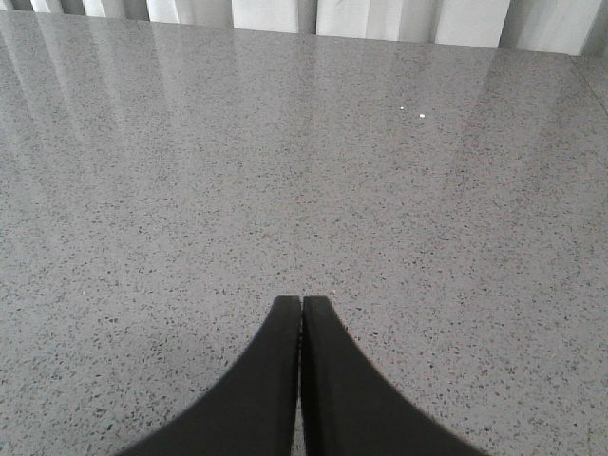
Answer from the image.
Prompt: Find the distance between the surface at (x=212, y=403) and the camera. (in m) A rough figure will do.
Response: 0.07 meters

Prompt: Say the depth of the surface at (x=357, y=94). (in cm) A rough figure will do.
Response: 60 centimeters

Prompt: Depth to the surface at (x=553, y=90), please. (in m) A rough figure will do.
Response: 0.62 meters

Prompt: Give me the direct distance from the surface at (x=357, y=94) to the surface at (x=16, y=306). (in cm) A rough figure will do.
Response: 44 centimeters

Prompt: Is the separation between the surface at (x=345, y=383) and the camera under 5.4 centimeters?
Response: no

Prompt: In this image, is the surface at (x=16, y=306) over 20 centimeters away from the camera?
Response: yes

